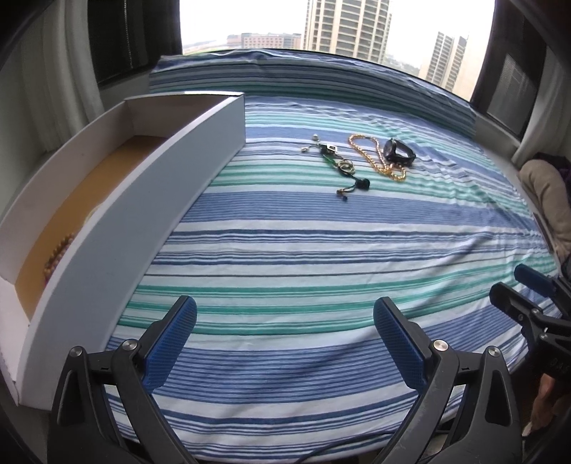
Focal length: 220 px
Q: Estimate how far from the lens point (160, 357) is.
(A) 15 mm
(B) 32 mm
(C) 141 mm
(D) 67 mm
A: D
Q: Estimate how far from the lens point (237, 211) is.
(A) 63 mm
(B) 275 mm
(C) 30 mm
(D) 131 mm
A: B
Q: Estimate how far from the lens point (212, 252) is.
(A) 461 mm
(B) 238 mm
A: B
